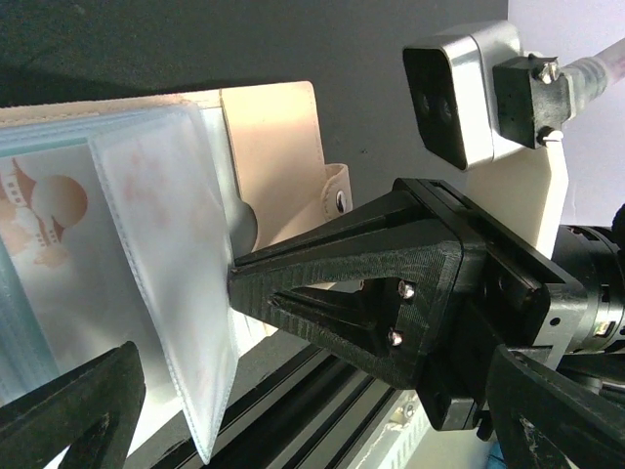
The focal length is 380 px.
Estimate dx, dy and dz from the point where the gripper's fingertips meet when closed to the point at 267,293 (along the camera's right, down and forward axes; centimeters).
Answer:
(-1.7, -1.3, 4.2)

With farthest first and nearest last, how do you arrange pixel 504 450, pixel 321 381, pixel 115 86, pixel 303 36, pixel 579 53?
pixel 579 53 → pixel 321 381 → pixel 303 36 → pixel 115 86 → pixel 504 450

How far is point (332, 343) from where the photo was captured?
143 millimetres

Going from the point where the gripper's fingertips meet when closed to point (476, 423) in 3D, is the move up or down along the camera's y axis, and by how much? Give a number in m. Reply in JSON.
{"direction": "down", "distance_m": 0.031}

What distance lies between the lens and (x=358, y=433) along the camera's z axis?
10.04 inches

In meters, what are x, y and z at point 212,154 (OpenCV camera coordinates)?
(-0.035, -0.029, 0.134)

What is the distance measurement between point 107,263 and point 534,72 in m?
0.122

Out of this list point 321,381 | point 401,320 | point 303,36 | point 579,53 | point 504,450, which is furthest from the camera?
point 579,53

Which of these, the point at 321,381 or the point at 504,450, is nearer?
the point at 504,450

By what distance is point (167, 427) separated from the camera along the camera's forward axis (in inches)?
5.32

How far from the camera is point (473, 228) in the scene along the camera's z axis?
142 millimetres

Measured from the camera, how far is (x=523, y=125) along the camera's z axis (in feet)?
0.354

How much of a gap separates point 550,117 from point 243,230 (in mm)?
110

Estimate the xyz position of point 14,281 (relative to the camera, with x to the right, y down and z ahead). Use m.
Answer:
(-0.066, 0.010, 0.084)

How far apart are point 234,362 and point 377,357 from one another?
0.177 ft

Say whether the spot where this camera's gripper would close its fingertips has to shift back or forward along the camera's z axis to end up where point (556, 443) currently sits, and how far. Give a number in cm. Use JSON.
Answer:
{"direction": "back", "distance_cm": 2.6}

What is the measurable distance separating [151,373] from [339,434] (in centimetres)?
15.7

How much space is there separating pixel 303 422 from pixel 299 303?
0.093m

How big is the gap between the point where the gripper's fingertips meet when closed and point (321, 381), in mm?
138

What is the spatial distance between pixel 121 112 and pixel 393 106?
0.193 m

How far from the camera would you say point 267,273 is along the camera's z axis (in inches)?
5.29

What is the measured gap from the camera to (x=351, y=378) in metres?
0.240

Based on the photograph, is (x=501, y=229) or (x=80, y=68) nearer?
(x=80, y=68)

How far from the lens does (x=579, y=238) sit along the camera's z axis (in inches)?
5.80

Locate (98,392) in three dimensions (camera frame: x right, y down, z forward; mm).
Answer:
(-43, 31, 76)

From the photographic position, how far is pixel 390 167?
0.260 metres
